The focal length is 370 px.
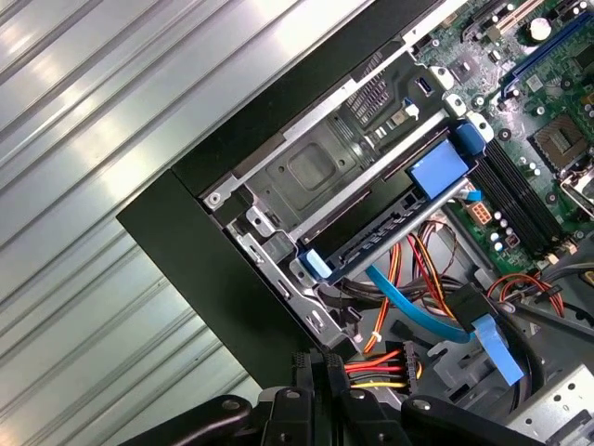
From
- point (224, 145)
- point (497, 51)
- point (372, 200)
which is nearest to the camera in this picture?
point (224, 145)

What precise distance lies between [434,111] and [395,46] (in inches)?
1.75

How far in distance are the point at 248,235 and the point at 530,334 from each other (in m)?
0.26

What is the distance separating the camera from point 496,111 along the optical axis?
336 millimetres

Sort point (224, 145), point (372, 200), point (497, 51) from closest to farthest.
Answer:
1. point (224, 145)
2. point (372, 200)
3. point (497, 51)

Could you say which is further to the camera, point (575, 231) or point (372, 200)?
point (575, 231)

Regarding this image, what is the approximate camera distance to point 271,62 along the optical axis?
0.35m

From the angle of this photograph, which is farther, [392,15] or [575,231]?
[575,231]

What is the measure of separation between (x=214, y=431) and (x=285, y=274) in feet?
0.35

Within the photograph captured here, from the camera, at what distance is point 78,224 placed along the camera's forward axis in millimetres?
346

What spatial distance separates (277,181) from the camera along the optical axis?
0.34 m

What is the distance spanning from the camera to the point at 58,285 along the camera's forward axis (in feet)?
1.14

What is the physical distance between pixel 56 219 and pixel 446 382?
0.38 meters

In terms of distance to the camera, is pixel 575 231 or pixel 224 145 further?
pixel 575 231

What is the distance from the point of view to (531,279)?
0.32 m

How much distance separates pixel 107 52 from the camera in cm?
33.8

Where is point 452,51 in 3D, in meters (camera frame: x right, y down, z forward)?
(0.142, -0.161, 0.331)

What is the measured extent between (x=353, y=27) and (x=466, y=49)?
0.701ft

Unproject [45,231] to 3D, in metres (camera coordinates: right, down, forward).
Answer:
(-0.239, 0.004, 0.345)

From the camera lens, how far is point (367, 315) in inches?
13.96

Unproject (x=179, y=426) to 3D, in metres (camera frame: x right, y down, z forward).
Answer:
(-0.029, 0.049, 0.089)

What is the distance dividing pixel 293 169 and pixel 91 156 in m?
0.19

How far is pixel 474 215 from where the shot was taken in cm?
33.1
